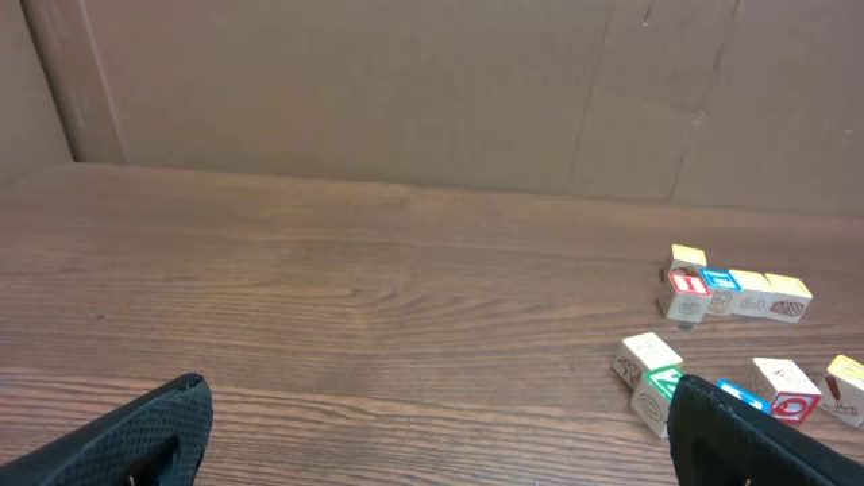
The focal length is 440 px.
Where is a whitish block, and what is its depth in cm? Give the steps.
Position in the image: (793, 297)
Edges: (789, 277), (789, 321)
Size in the image = 321 - 277 = 44 px
True size ≈ 4.1 cm
Depth = focal length × true size / size in the image = 440 × 4.1 / 44 = 41.0 cm
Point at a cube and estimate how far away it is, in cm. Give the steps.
Position in the image: (645, 353)
Edges: (615, 370), (666, 345)
Size in the image = √((666 - 615)² + (370 - 345)²) = 57 px
True size ≈ 4.0 cm
Depth = focal length × true size / size in the image = 440 × 4.0 / 57 = 30.9 cm
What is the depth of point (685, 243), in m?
0.517
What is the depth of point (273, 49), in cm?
54.3
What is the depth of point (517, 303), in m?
0.400
